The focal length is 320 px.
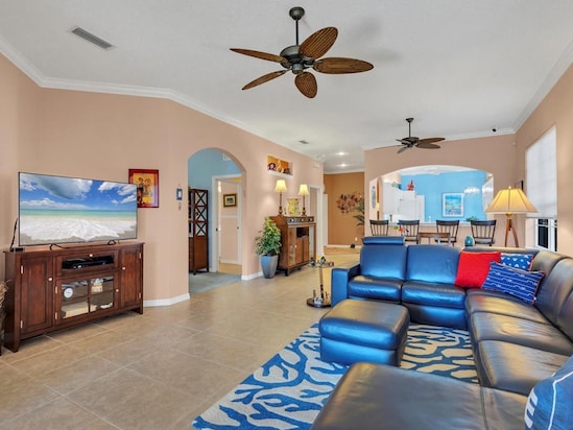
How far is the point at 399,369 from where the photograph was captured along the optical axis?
166cm

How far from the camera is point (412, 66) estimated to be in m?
3.70

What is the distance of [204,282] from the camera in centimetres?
592

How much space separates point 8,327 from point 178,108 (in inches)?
129

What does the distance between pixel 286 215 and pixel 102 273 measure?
436cm

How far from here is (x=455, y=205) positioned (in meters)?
10.1

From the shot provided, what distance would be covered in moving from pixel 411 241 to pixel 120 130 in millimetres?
5850

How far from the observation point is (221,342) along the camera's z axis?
10.2 feet

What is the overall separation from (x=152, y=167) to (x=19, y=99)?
5.13 ft

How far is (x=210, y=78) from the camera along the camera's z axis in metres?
3.98

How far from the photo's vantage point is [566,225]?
3.56 metres

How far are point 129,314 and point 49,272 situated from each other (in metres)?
1.17

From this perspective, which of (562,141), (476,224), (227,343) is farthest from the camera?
(476,224)

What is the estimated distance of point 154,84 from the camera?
4.14 metres

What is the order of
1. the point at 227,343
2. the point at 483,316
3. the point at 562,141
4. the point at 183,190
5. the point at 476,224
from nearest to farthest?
the point at 483,316 < the point at 227,343 < the point at 562,141 < the point at 183,190 < the point at 476,224

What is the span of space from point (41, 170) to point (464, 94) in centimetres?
572

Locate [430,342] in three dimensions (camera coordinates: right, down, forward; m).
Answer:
(1.39, 1.24, 3.11)

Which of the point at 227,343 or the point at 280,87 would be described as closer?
the point at 227,343

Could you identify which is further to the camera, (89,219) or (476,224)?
(476,224)

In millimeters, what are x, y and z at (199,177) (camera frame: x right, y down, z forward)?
(-2016, -858, 7281)

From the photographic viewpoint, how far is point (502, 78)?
4.10 meters

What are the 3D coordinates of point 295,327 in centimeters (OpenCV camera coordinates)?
(10, 126, 357)

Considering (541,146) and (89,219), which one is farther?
(541,146)
